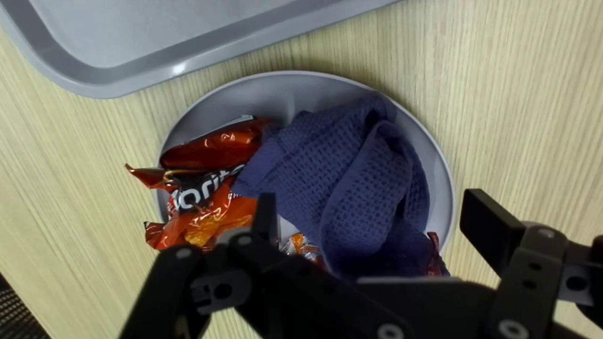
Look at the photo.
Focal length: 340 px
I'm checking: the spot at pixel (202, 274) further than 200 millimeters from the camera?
no
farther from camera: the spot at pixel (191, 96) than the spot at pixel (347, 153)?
yes
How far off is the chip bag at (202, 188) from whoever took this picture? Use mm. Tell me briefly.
Along the camera's viewing axis, the chip bag at (202, 188) is 235 millimeters out.
